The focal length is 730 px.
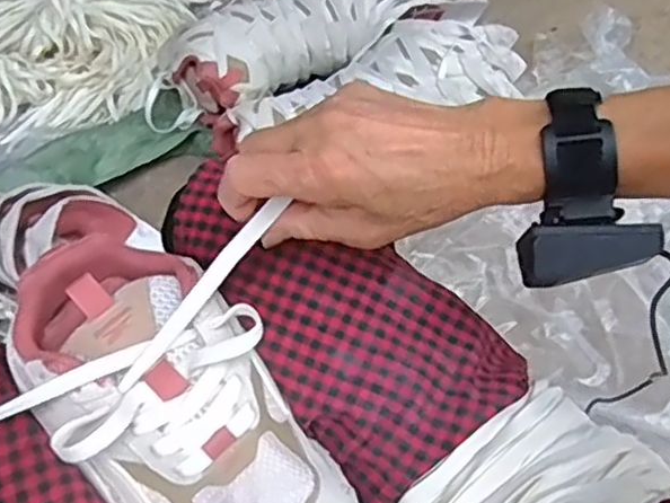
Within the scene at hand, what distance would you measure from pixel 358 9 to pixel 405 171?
2.326 feet

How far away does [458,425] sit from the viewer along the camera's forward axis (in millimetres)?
395

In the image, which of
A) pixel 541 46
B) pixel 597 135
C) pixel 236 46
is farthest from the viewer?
pixel 541 46

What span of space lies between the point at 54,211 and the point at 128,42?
36.2cm

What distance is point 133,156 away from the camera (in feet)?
3.149

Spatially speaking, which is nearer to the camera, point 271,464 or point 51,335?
point 271,464

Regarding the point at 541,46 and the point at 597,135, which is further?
the point at 541,46

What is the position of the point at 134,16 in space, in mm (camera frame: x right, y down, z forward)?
(-293, -350, 1083)

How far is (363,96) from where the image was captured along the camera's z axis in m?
0.364

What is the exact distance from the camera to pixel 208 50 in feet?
3.008

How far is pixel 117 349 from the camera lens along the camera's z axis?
384 millimetres

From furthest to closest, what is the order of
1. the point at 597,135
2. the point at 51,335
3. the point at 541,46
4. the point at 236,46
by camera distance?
the point at 541,46, the point at 236,46, the point at 51,335, the point at 597,135

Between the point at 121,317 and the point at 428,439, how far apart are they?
0.573ft

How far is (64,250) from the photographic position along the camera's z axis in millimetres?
420

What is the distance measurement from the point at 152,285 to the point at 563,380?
0.561 metres

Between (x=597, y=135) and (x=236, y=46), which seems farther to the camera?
(x=236, y=46)

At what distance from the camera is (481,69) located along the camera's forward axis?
96.4cm

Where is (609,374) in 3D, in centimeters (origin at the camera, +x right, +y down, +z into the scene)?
(31.4, 13.9, 82.0)

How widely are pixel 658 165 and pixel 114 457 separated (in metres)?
0.304

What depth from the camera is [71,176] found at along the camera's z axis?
952 millimetres

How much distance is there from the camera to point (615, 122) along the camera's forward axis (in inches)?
13.58

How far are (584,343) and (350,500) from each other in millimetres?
523

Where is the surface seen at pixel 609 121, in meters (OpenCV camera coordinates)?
(0.135, -0.064, 0.345)
